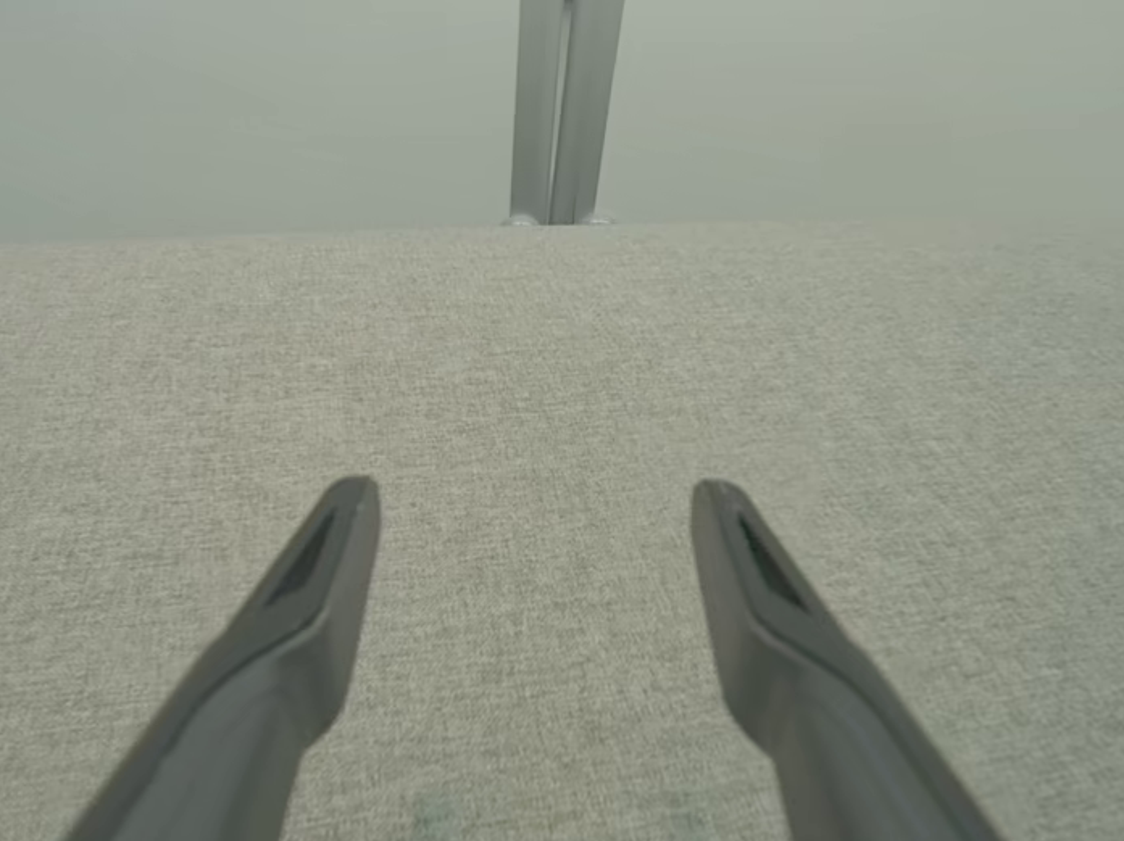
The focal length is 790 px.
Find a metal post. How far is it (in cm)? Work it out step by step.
Position in the image: (584, 62)
Opposite edges: (516, 62), (616, 68)
Apparent span = √((616 - 516)² + (68 - 62)²) = 100 px
Physical span ≈ 7.7 cm
Depth = focal length × physical span / apparent span = 790 × 7.7 / 100 = 60.8 cm
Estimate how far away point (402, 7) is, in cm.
55.0
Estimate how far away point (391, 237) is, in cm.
34.6
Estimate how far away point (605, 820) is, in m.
0.15
